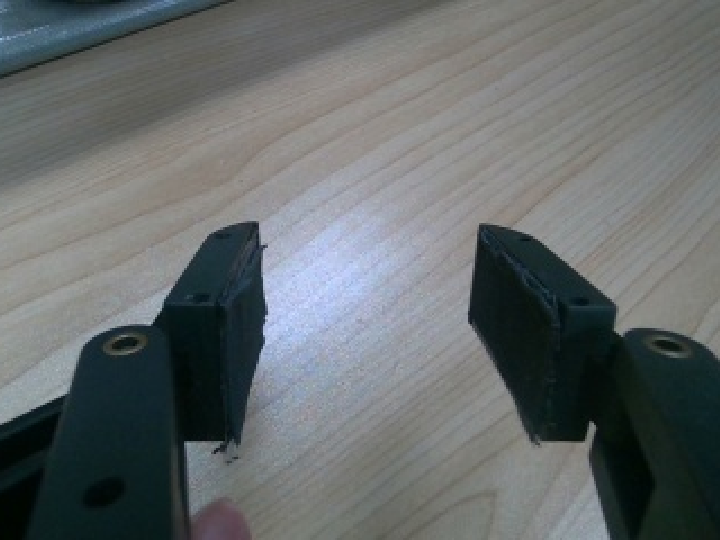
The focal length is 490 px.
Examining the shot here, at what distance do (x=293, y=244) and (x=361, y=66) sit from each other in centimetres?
8.9

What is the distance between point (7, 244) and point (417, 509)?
13.4 centimetres

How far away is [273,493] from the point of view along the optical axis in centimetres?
12.0

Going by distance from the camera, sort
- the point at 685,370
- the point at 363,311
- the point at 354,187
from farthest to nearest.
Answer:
the point at 354,187, the point at 363,311, the point at 685,370

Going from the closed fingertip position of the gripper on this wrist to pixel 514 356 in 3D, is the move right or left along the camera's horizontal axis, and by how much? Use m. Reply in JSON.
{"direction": "right", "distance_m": 0.028}

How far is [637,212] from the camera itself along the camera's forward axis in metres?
0.190

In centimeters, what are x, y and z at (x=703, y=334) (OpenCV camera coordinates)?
(11.6, 2.2, 17.0)

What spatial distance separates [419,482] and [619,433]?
6.9cm

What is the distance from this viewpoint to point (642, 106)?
0.222m

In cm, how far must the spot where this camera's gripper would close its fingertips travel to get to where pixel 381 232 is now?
5.5

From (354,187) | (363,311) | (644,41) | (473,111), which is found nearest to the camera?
(363,311)

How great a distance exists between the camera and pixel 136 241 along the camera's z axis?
14.3 centimetres

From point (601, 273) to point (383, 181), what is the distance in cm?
8.3

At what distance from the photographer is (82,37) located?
6.65 inches

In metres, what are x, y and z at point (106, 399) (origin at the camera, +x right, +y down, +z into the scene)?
(-0.033, 0.017, 0.061)

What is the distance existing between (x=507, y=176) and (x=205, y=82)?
11.7 cm

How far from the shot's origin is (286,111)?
178 millimetres

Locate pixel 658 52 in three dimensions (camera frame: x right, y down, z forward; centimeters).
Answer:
(14.6, -10.7, 24.5)

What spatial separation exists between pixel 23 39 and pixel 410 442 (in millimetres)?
183

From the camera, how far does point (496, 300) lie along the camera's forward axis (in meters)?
0.097

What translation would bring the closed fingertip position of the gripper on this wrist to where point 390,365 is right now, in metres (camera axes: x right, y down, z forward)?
(0.009, 0.032, 0.034)

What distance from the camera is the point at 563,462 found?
139mm

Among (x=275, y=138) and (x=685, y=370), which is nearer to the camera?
(x=685, y=370)

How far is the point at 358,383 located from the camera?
13.7cm

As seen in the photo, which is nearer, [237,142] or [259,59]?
[237,142]

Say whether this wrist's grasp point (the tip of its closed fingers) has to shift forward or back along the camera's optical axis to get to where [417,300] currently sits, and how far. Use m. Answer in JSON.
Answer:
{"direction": "forward", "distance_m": 0.046}

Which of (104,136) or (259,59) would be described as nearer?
(104,136)
